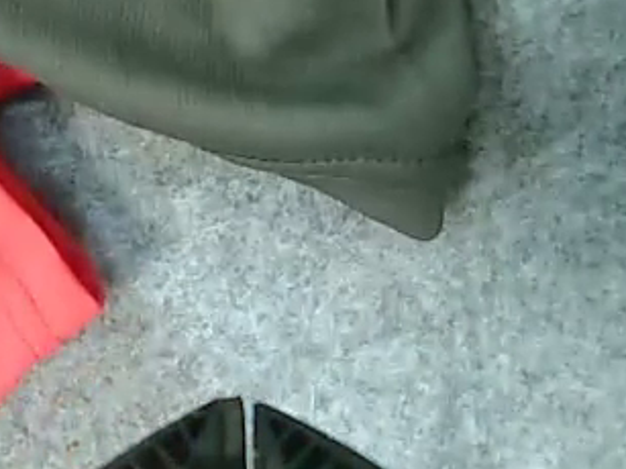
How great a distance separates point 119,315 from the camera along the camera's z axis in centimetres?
20.9

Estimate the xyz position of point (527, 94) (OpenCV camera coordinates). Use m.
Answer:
(0.041, -0.027, 0.180)

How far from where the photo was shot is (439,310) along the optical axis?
0.620ft

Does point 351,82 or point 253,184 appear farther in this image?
point 253,184

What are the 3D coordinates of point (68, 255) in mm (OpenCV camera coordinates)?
(-51, 4, 189)

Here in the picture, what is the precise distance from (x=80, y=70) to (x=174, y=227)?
0.052 meters

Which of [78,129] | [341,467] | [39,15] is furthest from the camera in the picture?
[78,129]

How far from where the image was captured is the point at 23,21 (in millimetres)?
159

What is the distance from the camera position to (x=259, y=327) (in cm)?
20.0

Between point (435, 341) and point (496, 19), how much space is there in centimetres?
6.5

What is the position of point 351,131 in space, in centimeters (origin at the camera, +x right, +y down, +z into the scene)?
(0.7, -1.8, 16.2)

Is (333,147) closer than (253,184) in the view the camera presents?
Yes

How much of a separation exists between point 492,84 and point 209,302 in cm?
7.6

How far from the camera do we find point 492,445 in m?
0.189

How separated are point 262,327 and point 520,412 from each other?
57mm

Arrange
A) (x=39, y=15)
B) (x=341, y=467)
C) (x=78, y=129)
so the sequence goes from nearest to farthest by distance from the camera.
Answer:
(x=341, y=467)
(x=39, y=15)
(x=78, y=129)

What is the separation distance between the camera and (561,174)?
0.591 ft

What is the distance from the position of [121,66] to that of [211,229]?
0.050 meters

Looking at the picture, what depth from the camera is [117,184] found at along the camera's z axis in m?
0.205

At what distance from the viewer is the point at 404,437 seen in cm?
19.4

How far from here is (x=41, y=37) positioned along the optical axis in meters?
0.159

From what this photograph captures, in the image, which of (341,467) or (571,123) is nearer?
(341,467)
